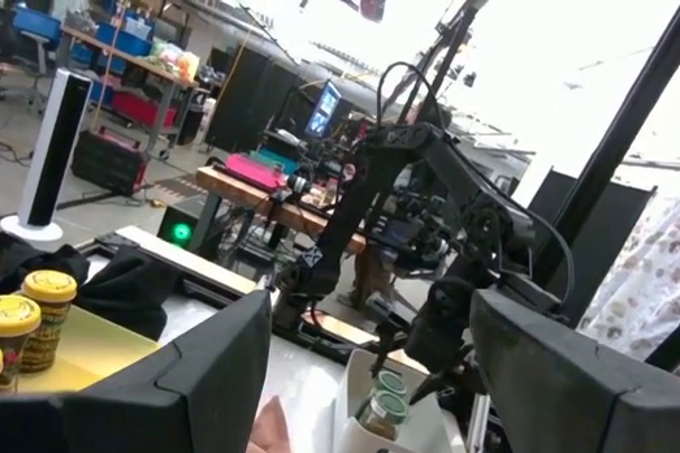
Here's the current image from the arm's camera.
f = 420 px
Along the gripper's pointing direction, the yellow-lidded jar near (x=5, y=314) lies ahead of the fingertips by 24 cm.
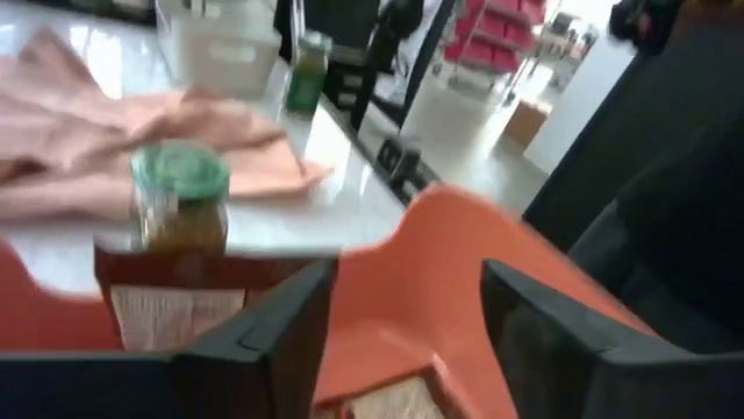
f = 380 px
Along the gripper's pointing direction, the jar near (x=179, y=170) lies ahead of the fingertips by 9 cm.
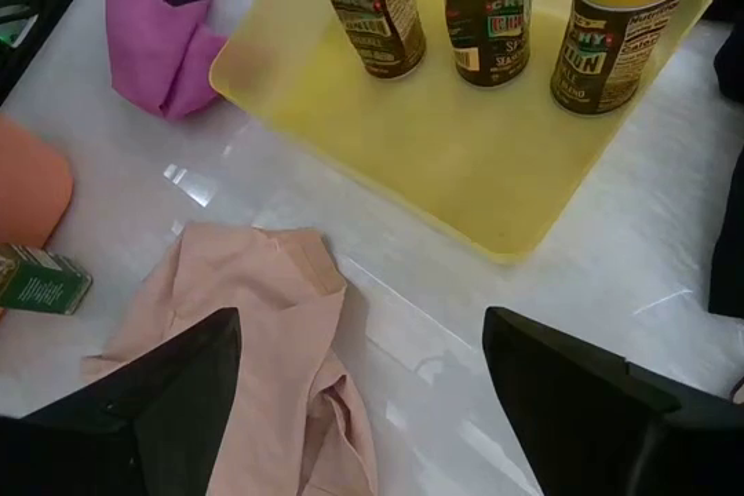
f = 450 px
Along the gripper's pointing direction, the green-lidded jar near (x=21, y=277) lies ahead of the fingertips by 22 cm.
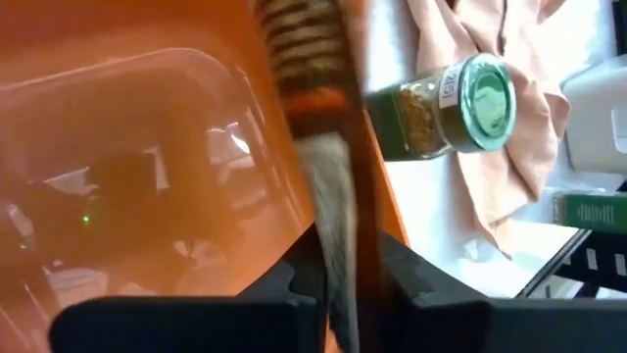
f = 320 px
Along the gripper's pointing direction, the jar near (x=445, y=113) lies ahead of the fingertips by 5 cm.
